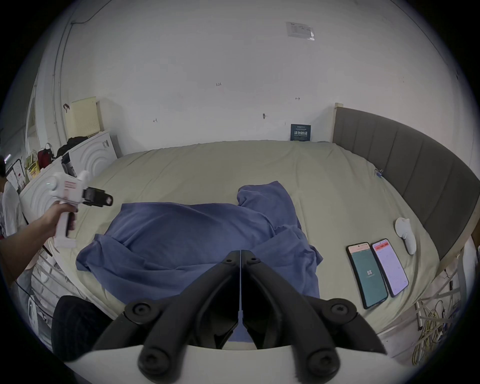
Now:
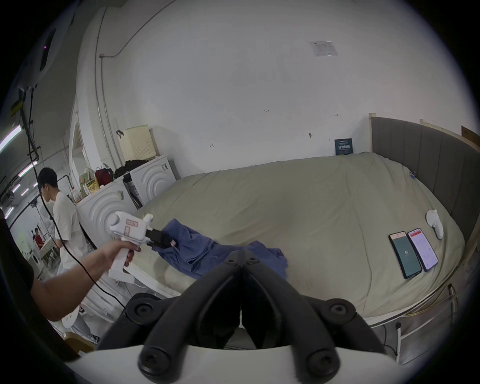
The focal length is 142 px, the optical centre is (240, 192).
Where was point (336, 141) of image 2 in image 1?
[292, 126]
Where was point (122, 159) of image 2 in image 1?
[67, 136]
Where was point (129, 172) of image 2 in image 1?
[68, 151]
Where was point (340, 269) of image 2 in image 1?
hidden
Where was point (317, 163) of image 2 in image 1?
[266, 146]
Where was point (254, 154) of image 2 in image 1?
[199, 131]
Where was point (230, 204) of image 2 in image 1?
[154, 188]
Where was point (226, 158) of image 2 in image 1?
[169, 135]
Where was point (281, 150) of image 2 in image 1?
[230, 130]
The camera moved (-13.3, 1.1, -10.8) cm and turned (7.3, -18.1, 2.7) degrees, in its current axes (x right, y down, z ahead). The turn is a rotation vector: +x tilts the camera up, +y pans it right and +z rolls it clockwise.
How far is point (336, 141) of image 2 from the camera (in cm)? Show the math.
In image 1: (292, 126)
Lens distortion: too large to triangulate
Depth ≈ 101.7 cm
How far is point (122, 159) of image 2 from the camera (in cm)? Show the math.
In image 1: (67, 136)
Lens distortion: too large to triangulate
Depth ≈ 160.9 cm
